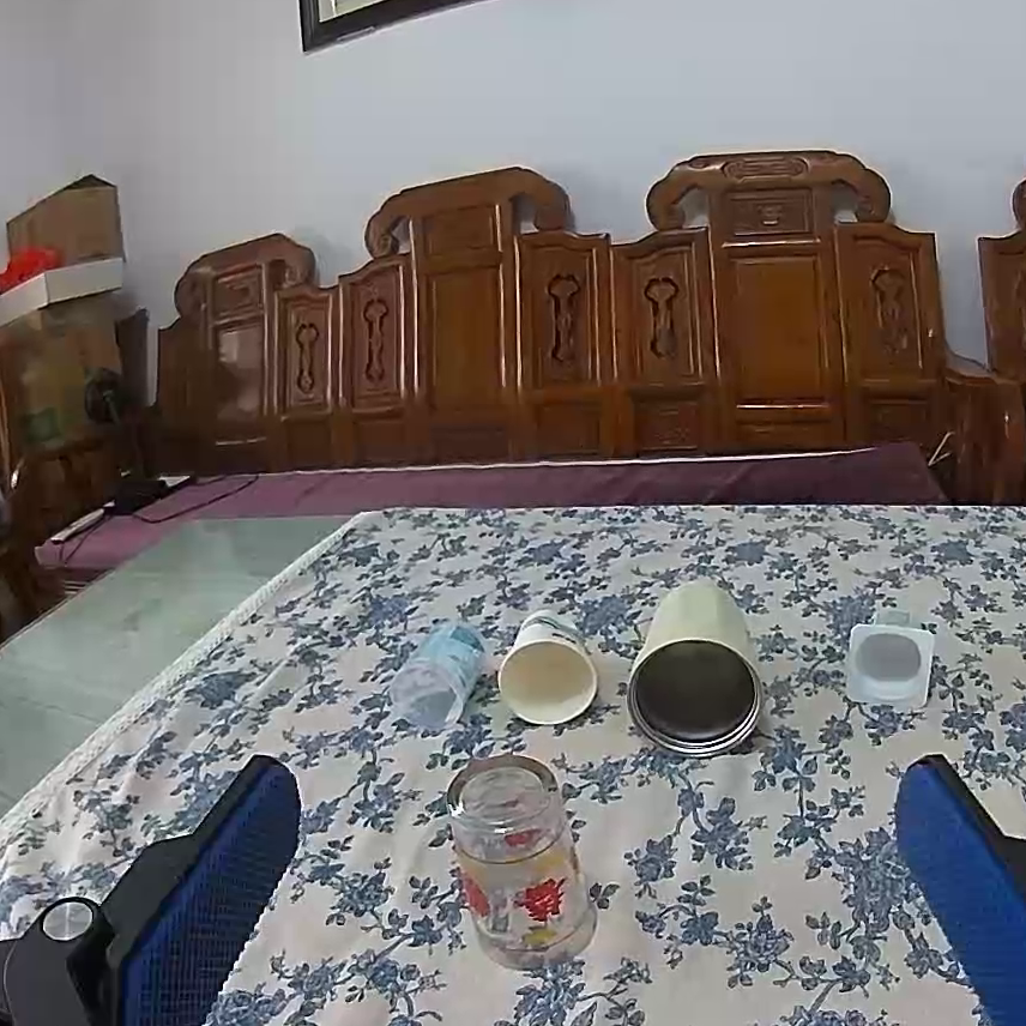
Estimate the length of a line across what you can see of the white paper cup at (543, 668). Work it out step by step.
Actual span ≈ 7.2 cm
Edge pixels: (509, 651), (595, 694)
Span in pixels = √((595 − 509)² + (694 − 651)²) = 96 px
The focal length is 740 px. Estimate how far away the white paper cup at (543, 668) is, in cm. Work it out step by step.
Distance = focal length × actual span / span in pixels = 740 × 7.2 / 96 = 55.5 cm
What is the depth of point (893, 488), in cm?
125.3
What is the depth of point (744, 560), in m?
0.781
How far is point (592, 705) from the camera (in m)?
0.571
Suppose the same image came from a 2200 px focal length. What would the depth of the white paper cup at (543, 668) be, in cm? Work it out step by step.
Distance = focal length × actual span / span in pixels = 2200 × 7.2 / 96 = 165.0 cm
